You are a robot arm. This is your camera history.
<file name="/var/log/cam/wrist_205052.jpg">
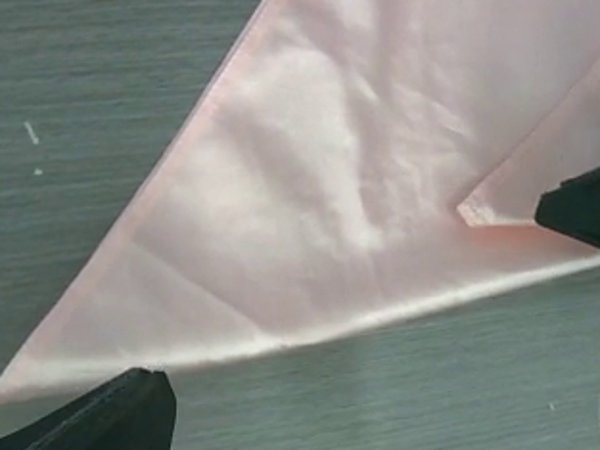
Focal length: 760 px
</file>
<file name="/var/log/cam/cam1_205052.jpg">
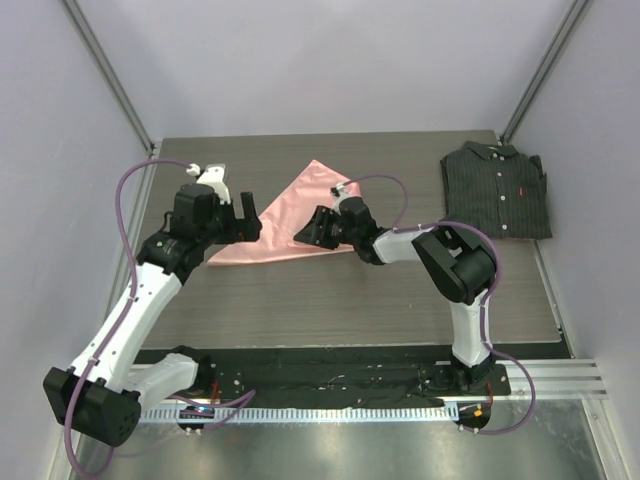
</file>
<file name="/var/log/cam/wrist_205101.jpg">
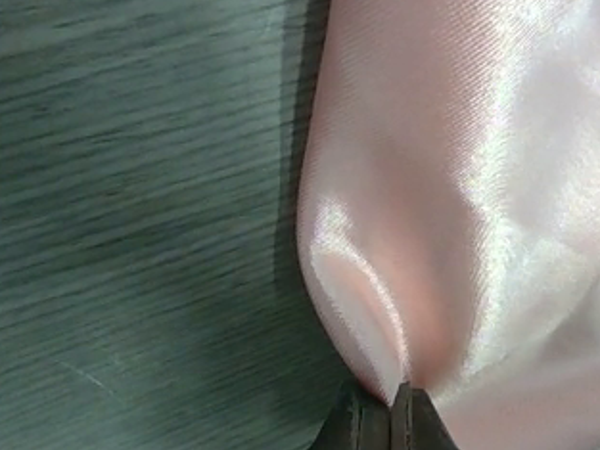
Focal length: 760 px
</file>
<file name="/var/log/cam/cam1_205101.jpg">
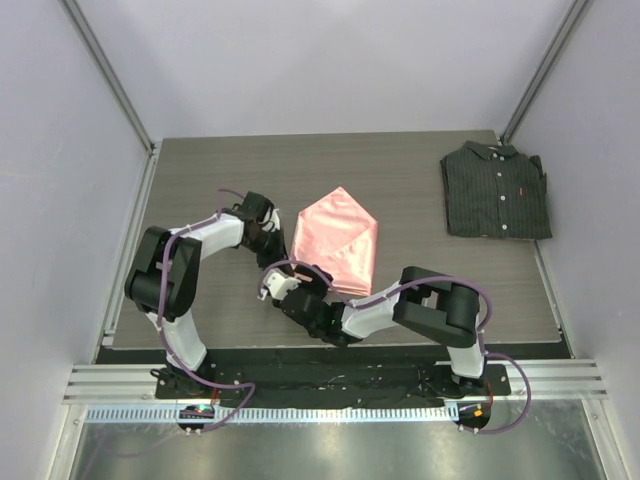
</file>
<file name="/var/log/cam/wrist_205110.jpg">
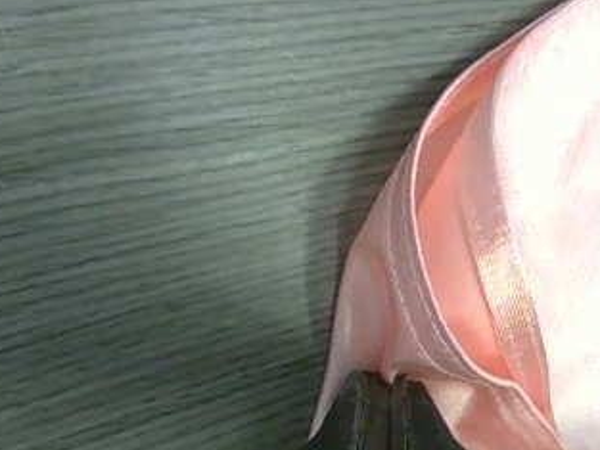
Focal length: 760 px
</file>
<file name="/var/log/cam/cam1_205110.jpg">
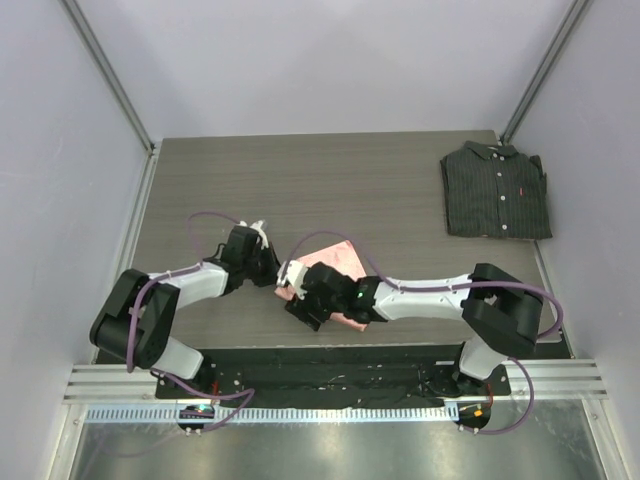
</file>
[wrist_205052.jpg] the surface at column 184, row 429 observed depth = 343 mm
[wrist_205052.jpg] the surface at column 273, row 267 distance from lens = 357 mm
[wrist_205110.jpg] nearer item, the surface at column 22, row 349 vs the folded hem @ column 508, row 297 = the surface at column 22, row 349
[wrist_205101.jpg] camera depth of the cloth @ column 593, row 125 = 144 mm
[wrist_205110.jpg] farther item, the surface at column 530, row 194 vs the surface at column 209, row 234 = the surface at column 530, row 194
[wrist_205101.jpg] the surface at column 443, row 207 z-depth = 133 mm
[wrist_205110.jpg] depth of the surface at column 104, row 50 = 116 mm
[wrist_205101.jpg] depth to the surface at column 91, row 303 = 119 mm
